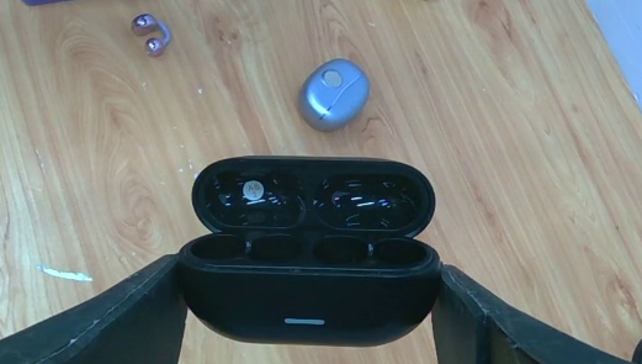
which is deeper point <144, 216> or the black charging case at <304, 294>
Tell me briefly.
I think point <144, 216>.
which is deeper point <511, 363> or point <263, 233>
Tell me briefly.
I think point <263, 233>.
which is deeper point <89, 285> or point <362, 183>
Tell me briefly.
I think point <89, 285>.
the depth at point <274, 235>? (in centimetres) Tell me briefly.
It's roughly 13.7 cm from the lens.
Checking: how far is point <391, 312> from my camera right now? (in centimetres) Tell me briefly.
Depth: 12.6 cm.
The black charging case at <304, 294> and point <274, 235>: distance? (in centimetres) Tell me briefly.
About 1.9 cm, straight-line.
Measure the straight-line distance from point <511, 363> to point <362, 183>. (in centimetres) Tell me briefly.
The distance is about 7.1 cm.
